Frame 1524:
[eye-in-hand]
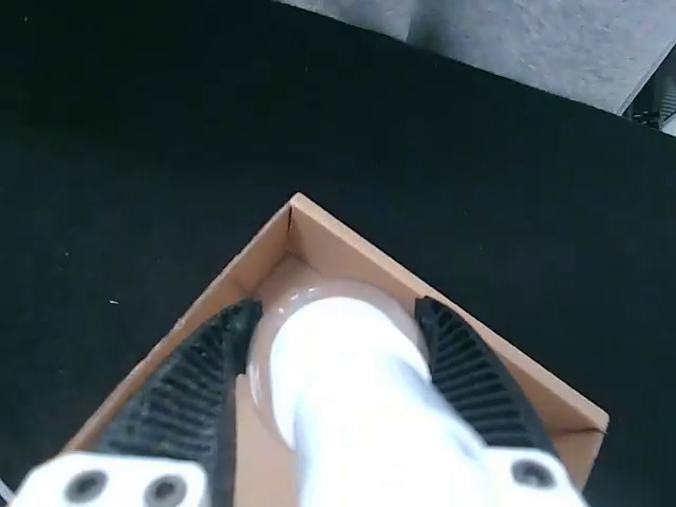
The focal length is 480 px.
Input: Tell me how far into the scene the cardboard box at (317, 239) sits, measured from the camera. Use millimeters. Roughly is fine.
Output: 207 mm.
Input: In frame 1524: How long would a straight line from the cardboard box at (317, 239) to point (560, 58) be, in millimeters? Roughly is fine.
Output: Around 200 mm.
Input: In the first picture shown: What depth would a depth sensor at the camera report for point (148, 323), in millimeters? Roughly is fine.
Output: Around 228 mm.
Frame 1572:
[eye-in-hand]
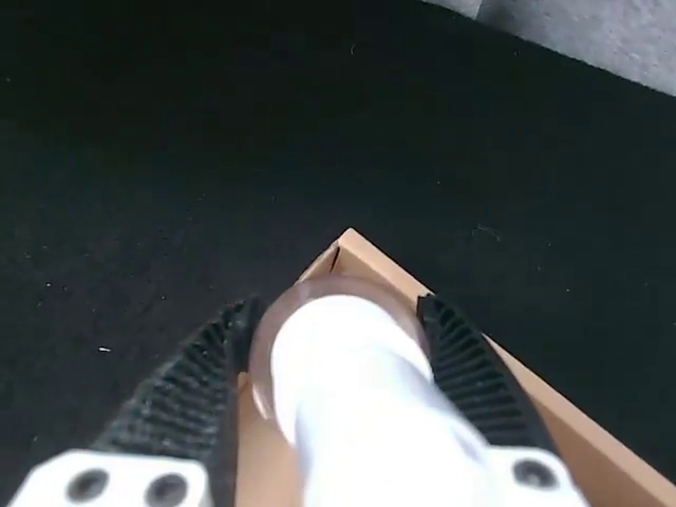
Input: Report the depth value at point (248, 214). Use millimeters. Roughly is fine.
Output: About 201 mm from the camera.
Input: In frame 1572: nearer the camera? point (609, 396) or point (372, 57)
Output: The nearer one is point (609, 396).
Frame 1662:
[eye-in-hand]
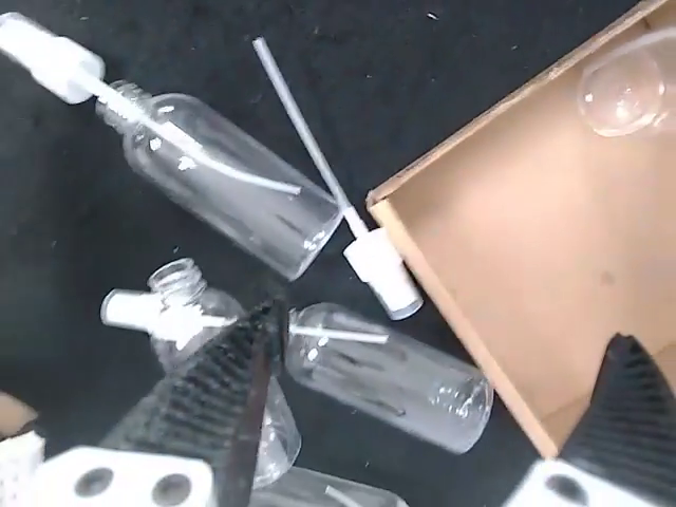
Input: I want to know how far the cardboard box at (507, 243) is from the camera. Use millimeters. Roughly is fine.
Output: 229 mm.
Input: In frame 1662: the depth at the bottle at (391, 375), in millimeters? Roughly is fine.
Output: The bottle at (391, 375) sits about 215 mm away.
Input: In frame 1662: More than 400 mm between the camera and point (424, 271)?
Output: no
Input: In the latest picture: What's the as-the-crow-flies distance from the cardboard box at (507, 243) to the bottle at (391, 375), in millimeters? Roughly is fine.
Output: ~84 mm
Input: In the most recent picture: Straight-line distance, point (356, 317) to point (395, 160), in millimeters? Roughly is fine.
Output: Roughly 75 mm in a straight line.
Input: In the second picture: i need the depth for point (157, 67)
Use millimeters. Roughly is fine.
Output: 220 mm from the camera.
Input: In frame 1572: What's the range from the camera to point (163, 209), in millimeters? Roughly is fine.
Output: It's about 200 mm away.
